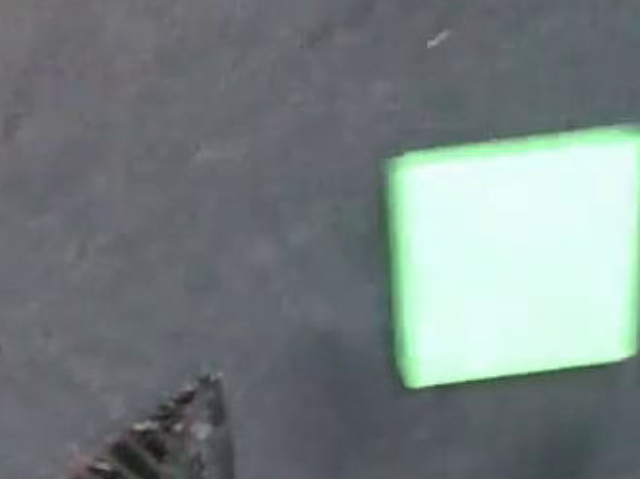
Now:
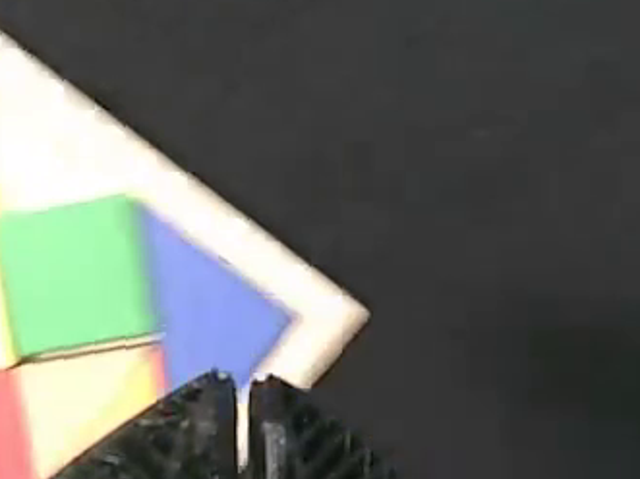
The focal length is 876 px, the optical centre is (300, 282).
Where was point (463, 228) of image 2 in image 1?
out of view
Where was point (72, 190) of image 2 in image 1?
out of view
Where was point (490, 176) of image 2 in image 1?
out of view
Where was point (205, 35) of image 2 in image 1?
out of view
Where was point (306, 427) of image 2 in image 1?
on the gripper
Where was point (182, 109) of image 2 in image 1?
out of view
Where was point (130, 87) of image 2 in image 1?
out of view
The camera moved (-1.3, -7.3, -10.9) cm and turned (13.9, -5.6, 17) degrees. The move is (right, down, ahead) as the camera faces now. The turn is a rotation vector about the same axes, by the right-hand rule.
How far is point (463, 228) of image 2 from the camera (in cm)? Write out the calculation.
Match in image 1: out of view, so can't triangulate
Estimated depth ~ 23.0 cm
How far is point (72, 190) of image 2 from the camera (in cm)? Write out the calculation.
Match in image 1: out of view, so can't triangulate
Estimated depth ~ 22.2 cm
